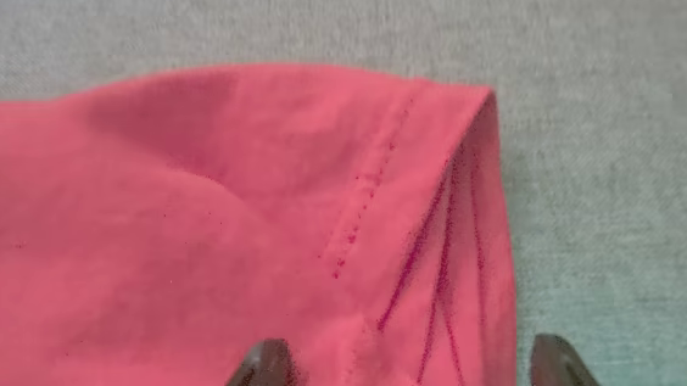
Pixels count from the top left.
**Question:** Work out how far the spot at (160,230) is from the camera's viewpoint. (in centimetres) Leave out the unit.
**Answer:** 11.5

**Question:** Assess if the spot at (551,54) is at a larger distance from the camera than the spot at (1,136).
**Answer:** Yep.

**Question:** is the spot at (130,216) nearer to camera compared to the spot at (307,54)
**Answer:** Yep.

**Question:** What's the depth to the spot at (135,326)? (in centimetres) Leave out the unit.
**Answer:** 11.1

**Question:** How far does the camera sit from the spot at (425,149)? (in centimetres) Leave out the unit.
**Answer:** 12.1

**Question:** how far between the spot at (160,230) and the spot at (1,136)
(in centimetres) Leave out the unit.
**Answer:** 4.0

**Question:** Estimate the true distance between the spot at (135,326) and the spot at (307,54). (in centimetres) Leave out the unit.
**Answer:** 8.2

